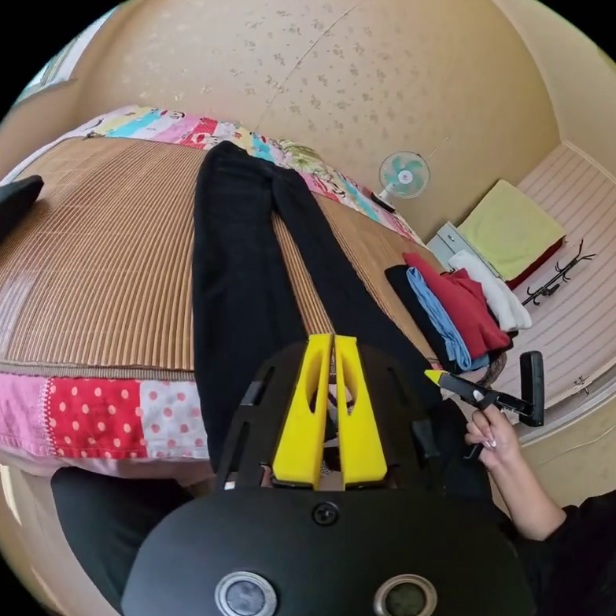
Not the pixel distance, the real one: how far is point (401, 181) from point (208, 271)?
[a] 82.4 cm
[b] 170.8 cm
b

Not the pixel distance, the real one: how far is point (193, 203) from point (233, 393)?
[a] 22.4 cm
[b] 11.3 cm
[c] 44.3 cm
c

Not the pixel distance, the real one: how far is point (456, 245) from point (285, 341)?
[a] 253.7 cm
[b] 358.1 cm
a

